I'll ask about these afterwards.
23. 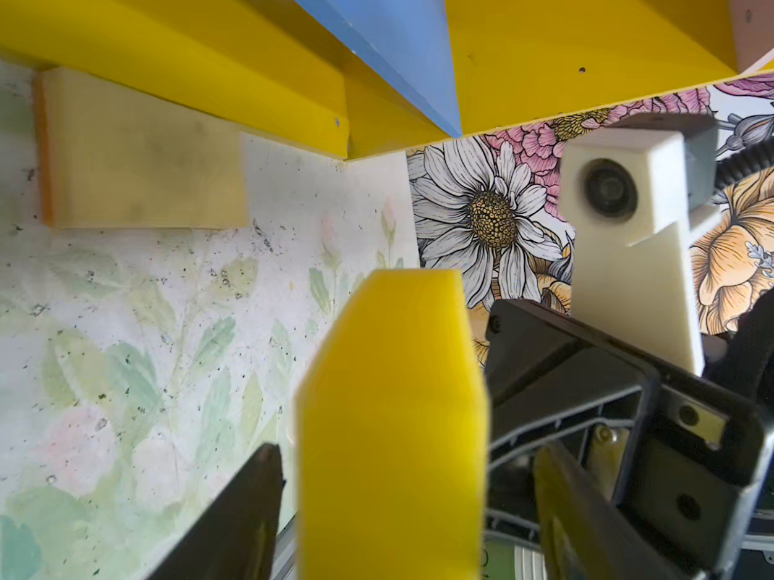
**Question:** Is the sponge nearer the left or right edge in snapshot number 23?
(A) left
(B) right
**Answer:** (A) left

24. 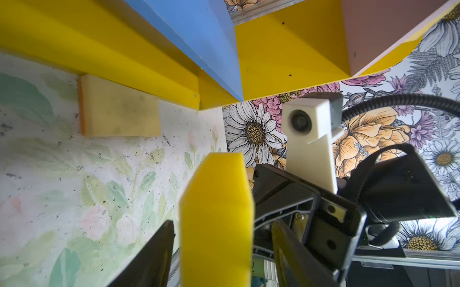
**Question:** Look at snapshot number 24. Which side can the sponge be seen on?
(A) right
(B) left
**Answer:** (B) left

